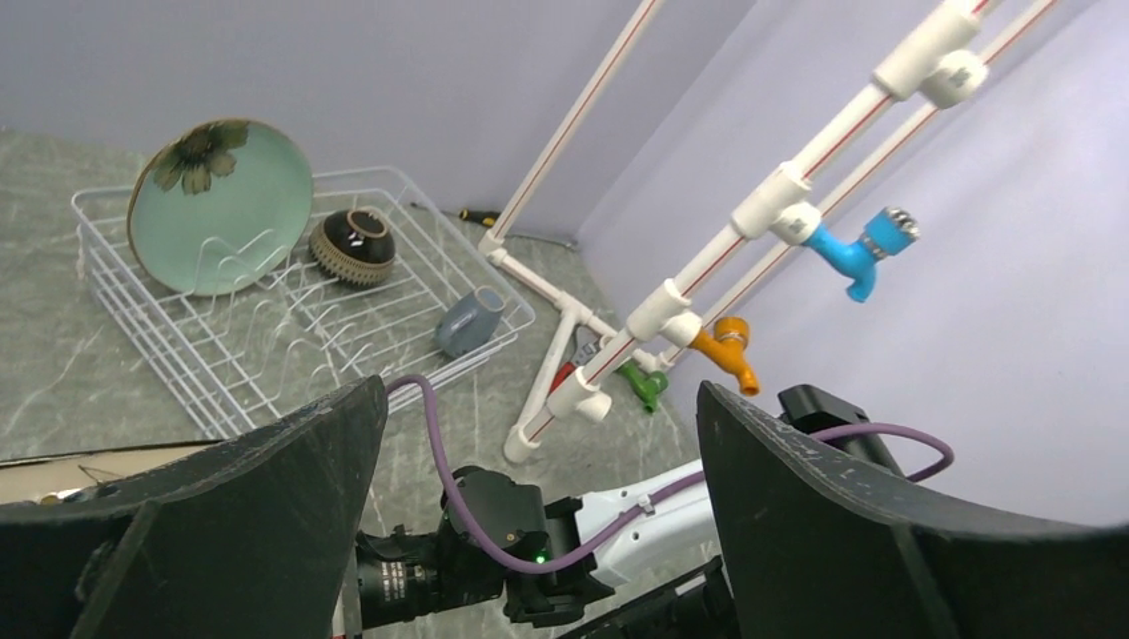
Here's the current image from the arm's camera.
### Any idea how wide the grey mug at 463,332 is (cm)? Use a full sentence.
The breadth of the grey mug at 463,332 is about 6.4 centimetres.

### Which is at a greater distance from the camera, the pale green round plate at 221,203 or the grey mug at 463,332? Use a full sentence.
In terms of distance to the camera, between the pale green round plate at 221,203 and the grey mug at 463,332 the larger belongs to the grey mug.

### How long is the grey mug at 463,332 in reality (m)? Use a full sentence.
The longest visible dimension of the grey mug at 463,332 is 0.103 metres.

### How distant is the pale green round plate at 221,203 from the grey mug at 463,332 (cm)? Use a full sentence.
The estimated distance from the pale green round plate at 221,203 to the grey mug at 463,332 is 30.1 centimetres.

